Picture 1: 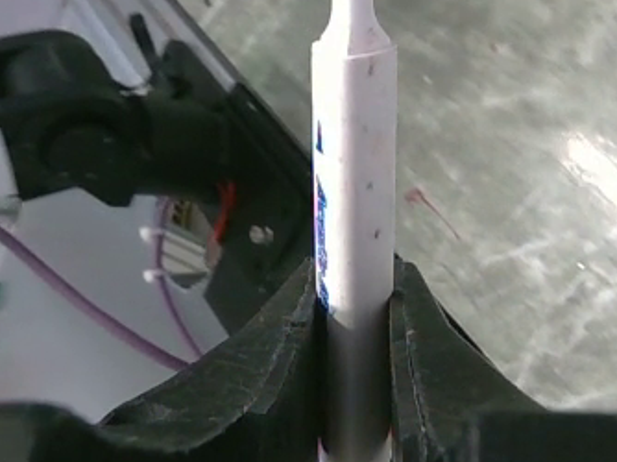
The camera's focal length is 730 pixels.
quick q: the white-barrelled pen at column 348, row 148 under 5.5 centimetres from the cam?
Nope.
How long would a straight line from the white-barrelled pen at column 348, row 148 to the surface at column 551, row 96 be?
About 22.9 centimetres, straight-line.
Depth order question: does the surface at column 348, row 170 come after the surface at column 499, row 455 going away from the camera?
Yep.
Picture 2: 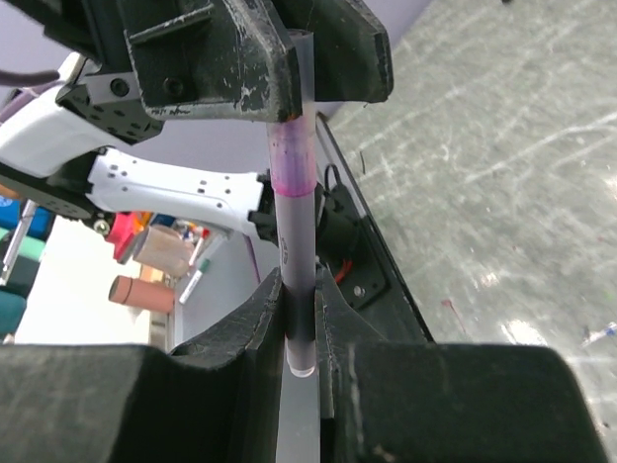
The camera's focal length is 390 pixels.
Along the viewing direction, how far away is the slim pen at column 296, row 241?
11.3 centimetres from the camera.
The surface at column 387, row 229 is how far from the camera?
Depth: 48.8 centimetres.
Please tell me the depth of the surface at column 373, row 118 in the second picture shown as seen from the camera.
About 58.9 centimetres from the camera.
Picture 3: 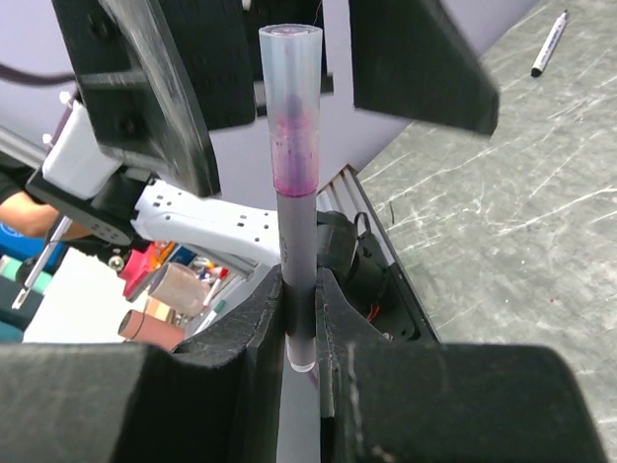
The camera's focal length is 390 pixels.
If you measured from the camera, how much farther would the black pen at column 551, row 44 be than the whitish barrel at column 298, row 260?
About 39.7 centimetres further away.
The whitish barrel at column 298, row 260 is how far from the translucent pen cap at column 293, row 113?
It's about 4.4 centimetres.
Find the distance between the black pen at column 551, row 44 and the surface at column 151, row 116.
~58.6 centimetres
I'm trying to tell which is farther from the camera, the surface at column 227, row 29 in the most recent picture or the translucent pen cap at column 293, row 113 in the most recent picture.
The surface at column 227, row 29 in the most recent picture lies farther out.
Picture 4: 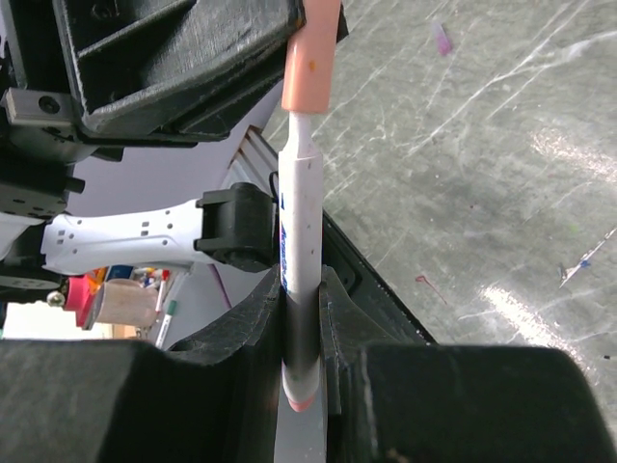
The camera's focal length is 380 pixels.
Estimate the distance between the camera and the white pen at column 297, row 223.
The depth is 10.6 centimetres.
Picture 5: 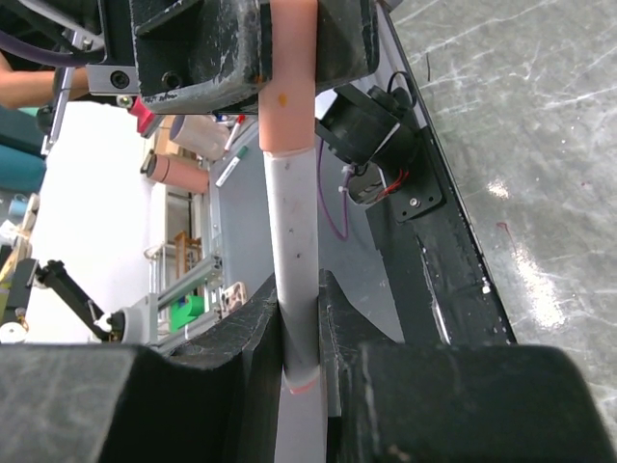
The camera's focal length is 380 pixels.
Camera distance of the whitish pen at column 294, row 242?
10.2 centimetres.
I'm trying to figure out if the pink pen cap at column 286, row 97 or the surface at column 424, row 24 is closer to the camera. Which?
Closer: the pink pen cap at column 286, row 97
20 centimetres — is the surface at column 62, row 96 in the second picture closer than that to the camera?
Nope.
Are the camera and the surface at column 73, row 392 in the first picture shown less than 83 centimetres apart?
Yep.
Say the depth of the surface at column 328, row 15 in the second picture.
Its depth is about 7.7 centimetres.
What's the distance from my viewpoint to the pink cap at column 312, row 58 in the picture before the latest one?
Looks like 9.2 centimetres.
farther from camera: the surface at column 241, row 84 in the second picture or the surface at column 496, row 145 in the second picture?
I'd go with the surface at column 496, row 145 in the second picture.
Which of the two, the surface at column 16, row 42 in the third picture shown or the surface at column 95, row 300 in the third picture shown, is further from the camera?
The surface at column 95, row 300 in the third picture shown lies farther out.
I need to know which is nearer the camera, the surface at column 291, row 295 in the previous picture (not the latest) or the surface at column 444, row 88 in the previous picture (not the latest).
Looks like the surface at column 291, row 295 in the previous picture (not the latest).
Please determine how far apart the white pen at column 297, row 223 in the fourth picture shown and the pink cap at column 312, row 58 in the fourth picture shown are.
They're about 4.3 centimetres apart.
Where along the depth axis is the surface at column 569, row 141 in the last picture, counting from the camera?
Estimated at 38.4 centimetres.
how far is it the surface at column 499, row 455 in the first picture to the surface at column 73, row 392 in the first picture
Somewhere around 67.0 centimetres.
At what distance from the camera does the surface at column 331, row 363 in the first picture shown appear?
It's roughly 11.9 centimetres from the lens.
